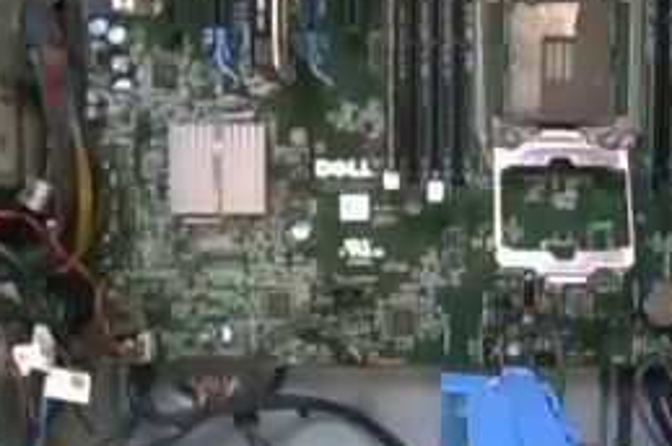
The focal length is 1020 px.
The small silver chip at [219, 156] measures 4 cm across.
